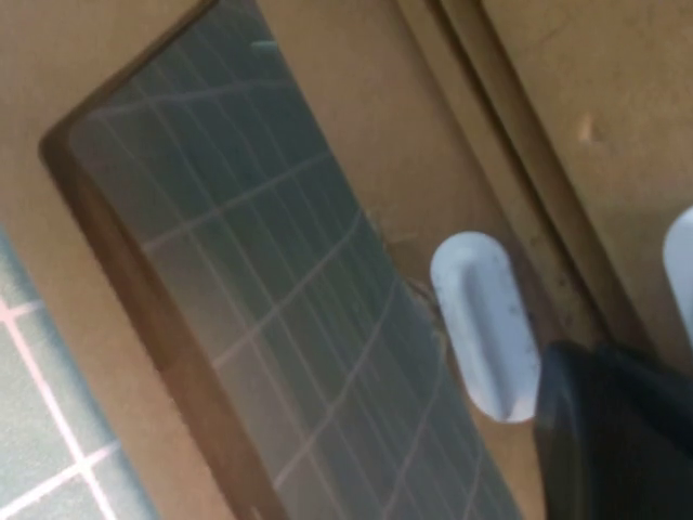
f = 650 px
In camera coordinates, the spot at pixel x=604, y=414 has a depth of 75 millimeters.
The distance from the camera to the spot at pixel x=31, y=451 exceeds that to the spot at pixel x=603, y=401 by 107 millimeters.
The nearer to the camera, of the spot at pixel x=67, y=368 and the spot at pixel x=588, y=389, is the spot at pixel x=588, y=389.
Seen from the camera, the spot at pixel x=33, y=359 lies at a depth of 196 millimeters.
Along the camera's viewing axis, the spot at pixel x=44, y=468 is 188 millimeters out.
